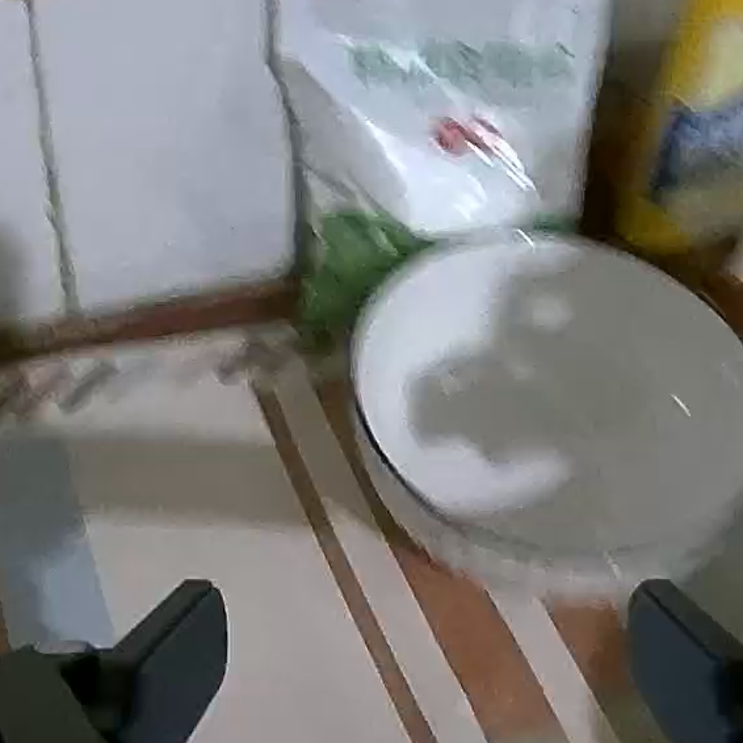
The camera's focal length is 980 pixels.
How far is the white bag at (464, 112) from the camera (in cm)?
33.2
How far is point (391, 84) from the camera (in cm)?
31.0
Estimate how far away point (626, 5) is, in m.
0.314
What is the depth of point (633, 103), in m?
0.330
